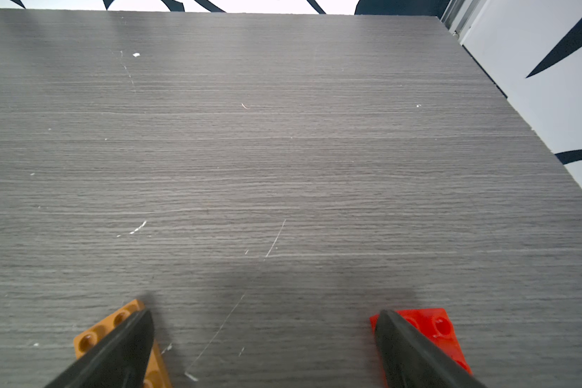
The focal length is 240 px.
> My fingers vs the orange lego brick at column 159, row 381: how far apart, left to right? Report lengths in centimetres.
5.1 to the left
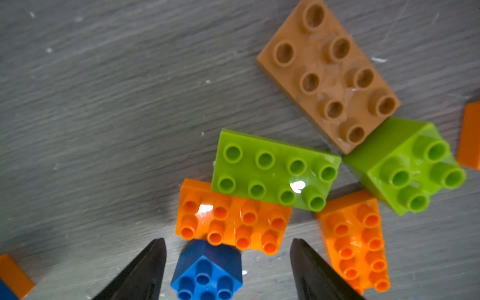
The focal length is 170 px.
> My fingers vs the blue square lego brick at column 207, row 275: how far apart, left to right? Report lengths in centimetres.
1.5 to the left
